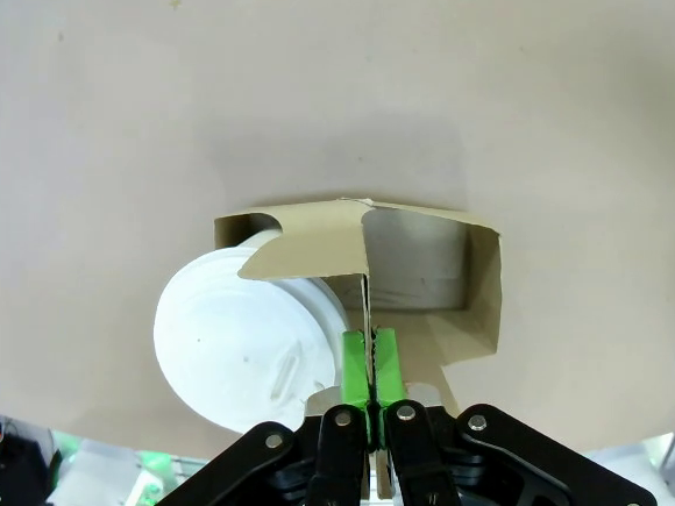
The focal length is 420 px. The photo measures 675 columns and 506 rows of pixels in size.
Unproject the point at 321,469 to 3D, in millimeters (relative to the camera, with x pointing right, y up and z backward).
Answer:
(-4, -49, -88)

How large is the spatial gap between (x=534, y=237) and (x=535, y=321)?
0.077 m

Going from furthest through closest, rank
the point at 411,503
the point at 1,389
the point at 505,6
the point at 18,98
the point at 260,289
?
the point at 1,389
the point at 18,98
the point at 505,6
the point at 260,289
the point at 411,503

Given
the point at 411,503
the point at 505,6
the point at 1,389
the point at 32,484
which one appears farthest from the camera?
the point at 32,484

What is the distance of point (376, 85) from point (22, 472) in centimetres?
216.5

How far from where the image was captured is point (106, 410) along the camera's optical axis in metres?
0.391

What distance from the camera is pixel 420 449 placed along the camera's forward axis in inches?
3.49

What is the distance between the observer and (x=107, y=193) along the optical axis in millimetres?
342

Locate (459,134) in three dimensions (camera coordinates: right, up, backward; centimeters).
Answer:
(9.6, 9.5, -31.7)

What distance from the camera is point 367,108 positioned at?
317mm

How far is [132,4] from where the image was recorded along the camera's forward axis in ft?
0.999

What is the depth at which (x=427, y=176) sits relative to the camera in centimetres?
32.5

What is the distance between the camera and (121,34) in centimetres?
31.1

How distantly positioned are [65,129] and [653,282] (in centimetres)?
58.7

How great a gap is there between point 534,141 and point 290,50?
0.696 feet

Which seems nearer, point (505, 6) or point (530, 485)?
point (530, 485)

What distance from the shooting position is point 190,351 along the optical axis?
0.180 m

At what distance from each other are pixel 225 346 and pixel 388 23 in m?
0.271

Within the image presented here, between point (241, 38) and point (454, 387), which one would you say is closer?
point (241, 38)

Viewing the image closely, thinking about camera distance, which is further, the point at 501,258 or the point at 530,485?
the point at 501,258

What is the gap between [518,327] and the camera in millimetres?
347

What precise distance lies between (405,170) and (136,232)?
0.238 meters

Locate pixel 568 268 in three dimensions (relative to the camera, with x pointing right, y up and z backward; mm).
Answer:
(203, -13, -334)
